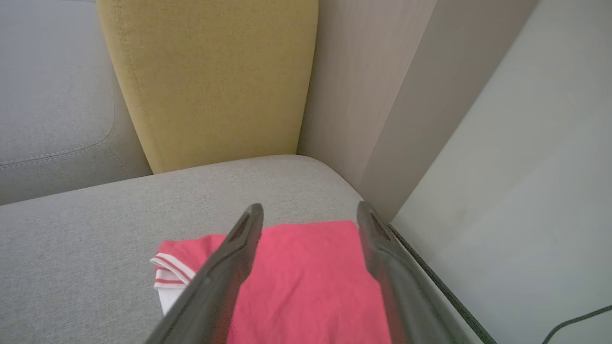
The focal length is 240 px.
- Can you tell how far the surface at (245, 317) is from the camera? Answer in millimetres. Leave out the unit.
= 182
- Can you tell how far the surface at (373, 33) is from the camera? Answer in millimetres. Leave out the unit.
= 313
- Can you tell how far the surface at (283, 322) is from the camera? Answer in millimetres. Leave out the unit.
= 188
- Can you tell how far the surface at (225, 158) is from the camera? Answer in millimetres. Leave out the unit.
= 450
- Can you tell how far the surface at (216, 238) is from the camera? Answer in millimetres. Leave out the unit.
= 238
